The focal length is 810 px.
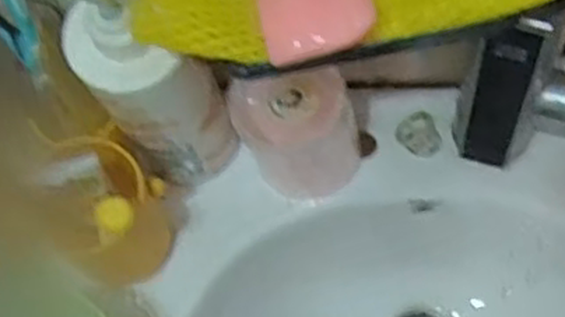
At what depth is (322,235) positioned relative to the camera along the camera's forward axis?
71.2 cm

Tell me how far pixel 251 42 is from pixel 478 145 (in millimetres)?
229

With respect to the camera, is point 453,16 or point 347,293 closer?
point 453,16

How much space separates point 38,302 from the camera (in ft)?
1.852

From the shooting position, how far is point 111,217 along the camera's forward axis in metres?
0.501

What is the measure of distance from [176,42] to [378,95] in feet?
0.888

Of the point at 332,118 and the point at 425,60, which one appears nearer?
the point at 332,118

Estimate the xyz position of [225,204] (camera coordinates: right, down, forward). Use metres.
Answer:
(-0.046, 0.038, 0.666)

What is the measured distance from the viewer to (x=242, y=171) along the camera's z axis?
676mm

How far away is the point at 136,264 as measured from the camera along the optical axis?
2.000 ft

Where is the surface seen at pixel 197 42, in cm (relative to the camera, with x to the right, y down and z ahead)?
(-4.3, -6.0, 43.0)

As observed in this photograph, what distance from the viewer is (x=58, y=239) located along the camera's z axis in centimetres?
57.8

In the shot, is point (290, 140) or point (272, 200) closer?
point (290, 140)

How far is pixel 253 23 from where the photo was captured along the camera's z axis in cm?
44.5

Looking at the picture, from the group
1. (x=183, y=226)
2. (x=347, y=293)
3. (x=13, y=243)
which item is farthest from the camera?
(x=347, y=293)

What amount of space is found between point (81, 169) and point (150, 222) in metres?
0.095

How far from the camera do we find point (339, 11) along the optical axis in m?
0.430

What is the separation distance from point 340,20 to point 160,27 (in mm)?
93

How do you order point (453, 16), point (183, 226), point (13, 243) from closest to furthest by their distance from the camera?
point (453, 16) → point (13, 243) → point (183, 226)

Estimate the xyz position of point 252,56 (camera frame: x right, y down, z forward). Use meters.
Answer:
(-0.015, -0.054, 0.431)

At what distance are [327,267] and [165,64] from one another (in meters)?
0.306

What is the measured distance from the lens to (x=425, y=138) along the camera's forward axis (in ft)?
2.098

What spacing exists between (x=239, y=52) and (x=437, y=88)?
265mm
